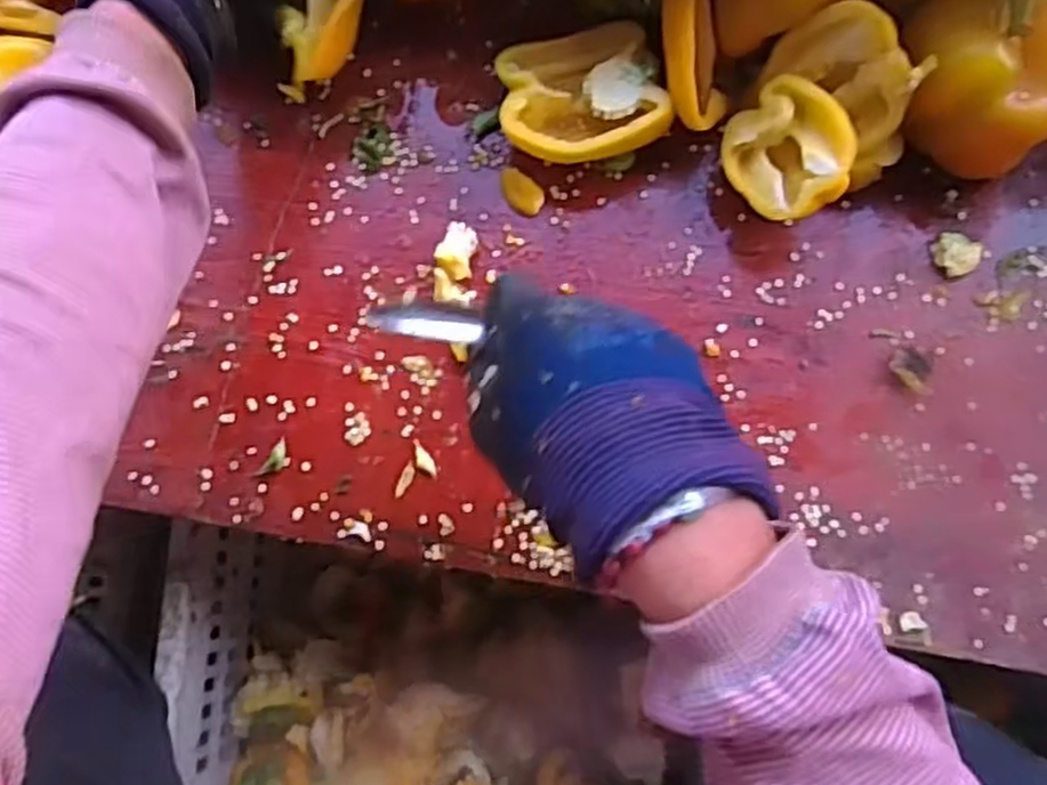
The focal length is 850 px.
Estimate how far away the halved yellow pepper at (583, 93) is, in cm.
48.3
